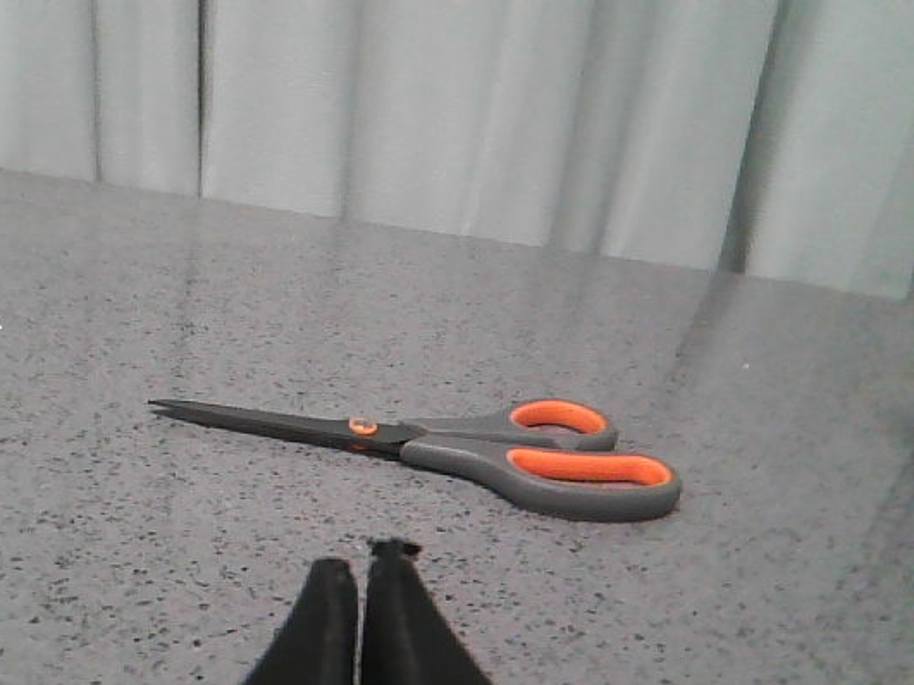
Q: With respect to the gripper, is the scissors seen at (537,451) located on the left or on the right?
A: right
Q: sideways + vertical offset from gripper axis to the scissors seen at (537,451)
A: 0.068 meters right; 0.066 meters down
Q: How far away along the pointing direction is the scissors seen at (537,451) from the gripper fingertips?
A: ~0.192 meters
